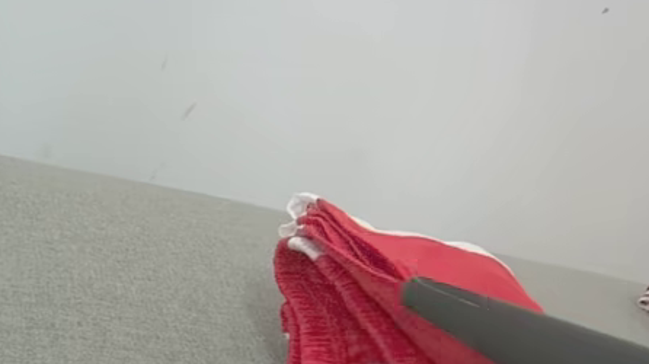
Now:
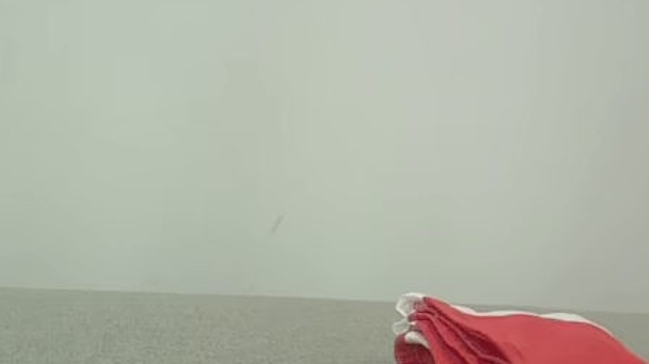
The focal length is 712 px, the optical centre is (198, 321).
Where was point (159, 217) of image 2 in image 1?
[53, 80]
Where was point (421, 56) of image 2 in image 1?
out of view
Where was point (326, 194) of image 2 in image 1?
[243, 84]
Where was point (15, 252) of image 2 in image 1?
out of view
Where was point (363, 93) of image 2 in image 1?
out of view
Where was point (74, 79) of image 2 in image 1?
out of view
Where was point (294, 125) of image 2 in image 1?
out of view
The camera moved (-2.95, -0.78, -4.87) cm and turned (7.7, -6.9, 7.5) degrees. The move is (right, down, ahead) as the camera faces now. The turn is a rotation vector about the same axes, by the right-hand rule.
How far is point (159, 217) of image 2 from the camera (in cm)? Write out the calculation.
Match in image 1: (53, 80)
Lens distortion: small
Corrected for the turn = (53, 80) rotated by (-7.7, 6.9, -7.5) degrees = (121, 200)
Shift in x = 121 - 159 = -38 px
Pixels from centre = 121 - 198 = -77 px
Depth = (focal length * move right - pixels from centre * move ahead) / shift = (712 * (-2.95) - (-77) * (-4.87)) / (-38) = (-2100.4 - 374.99) / (-38) = -2475.39 / (-38) = 65.1 cm
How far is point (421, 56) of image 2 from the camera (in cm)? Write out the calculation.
Match in image 1: out of view, so can't triangulate
Depth by eye: about 63.4 cm
